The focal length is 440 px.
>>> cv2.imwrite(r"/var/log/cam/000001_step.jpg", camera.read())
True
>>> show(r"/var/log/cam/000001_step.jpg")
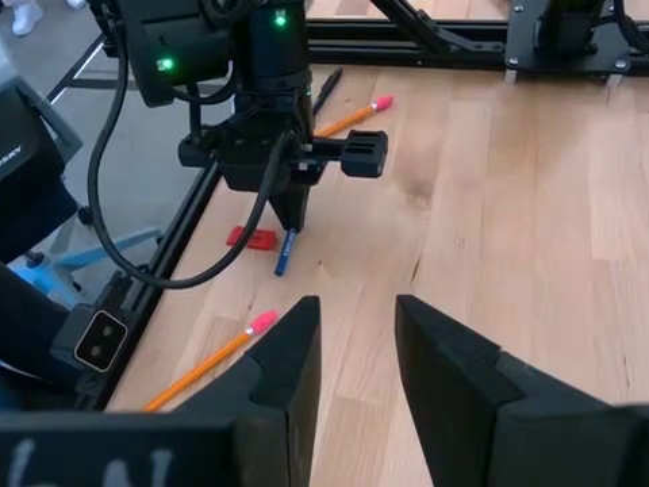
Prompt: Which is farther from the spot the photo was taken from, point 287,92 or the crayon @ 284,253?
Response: Probably the crayon @ 284,253.

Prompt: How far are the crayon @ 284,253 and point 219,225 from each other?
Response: About 0.090 m, straight-line.

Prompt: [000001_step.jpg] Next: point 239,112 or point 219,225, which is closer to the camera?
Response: Pretty sure it's point 239,112.

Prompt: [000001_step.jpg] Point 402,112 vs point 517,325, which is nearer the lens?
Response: The nearer one is point 517,325.

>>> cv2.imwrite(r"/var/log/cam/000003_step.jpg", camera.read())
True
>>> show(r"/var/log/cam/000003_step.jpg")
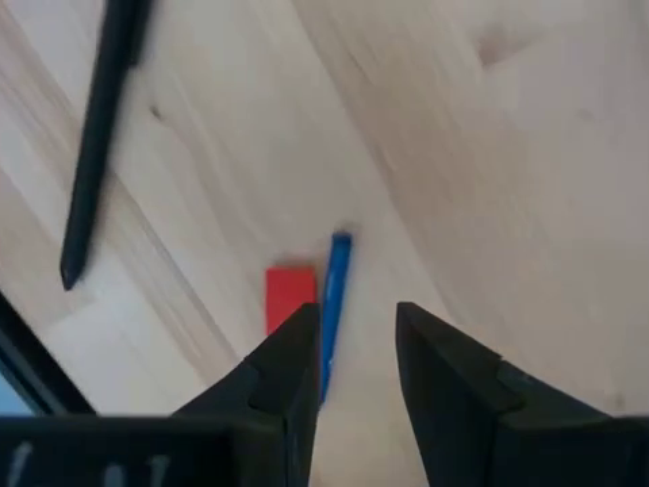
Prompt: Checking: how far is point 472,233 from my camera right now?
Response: Depth: 0.166 m.

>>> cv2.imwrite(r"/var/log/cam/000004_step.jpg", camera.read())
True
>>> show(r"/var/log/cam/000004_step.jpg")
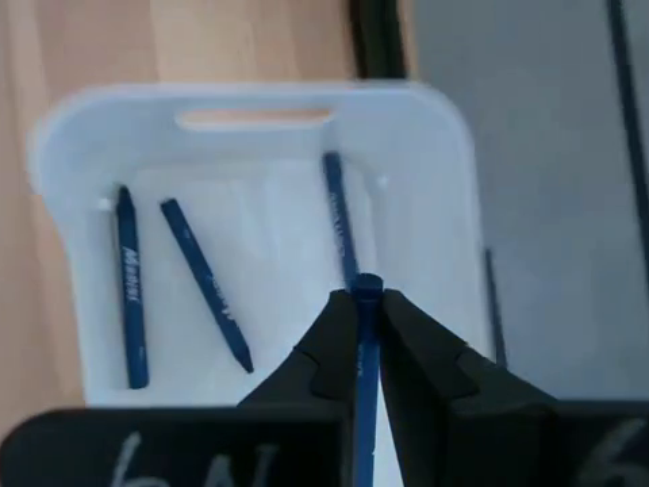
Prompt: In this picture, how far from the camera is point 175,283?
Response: Approximately 0.202 m.

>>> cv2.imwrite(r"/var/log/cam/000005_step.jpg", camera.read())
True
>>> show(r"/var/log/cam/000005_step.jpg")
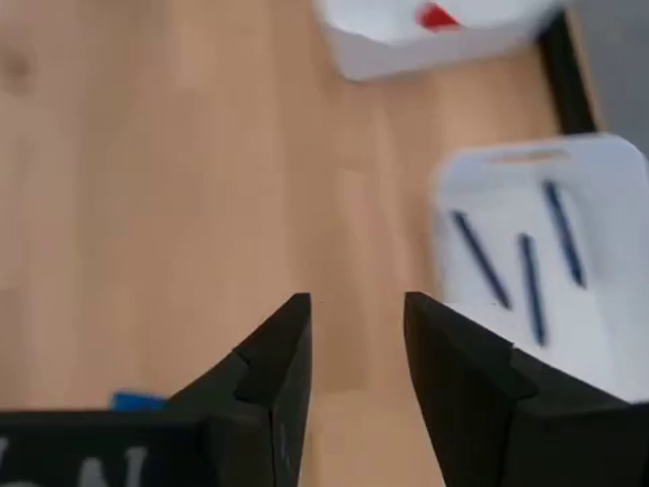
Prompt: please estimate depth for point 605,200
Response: About 0.327 m.

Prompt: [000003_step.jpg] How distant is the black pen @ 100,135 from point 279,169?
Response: About 0.071 m apart.

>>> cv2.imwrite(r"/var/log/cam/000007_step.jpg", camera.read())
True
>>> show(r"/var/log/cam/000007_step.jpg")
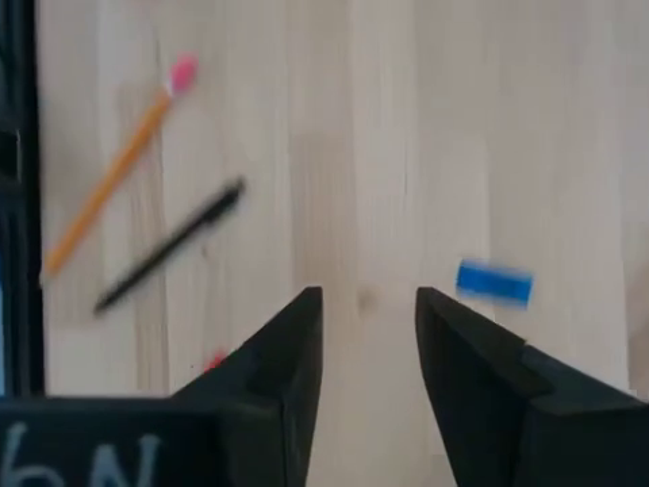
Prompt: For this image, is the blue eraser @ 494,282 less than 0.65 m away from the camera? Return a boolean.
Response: true

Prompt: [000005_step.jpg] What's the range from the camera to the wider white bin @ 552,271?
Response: Maybe 0.347 m.

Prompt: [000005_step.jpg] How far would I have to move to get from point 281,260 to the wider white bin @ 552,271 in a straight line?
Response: Just about 0.218 m.

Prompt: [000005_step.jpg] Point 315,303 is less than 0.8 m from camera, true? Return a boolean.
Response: true

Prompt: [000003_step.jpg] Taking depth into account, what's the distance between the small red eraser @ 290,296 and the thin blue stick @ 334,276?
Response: That's roughly 0.022 m.

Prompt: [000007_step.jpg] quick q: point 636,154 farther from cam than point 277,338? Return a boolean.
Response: true

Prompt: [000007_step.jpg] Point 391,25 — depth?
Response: I'd say 0.320 m.

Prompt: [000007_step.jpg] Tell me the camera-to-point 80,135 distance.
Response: Depth: 0.323 m.

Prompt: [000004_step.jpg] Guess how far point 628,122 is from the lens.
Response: Maybe 1.397 m.

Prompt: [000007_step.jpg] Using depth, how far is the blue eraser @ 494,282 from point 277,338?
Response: approx 0.263 m

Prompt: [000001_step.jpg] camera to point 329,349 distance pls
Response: About 0.370 m from the camera.

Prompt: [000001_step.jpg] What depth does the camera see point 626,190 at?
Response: Point 626,190 sits about 0.410 m away.

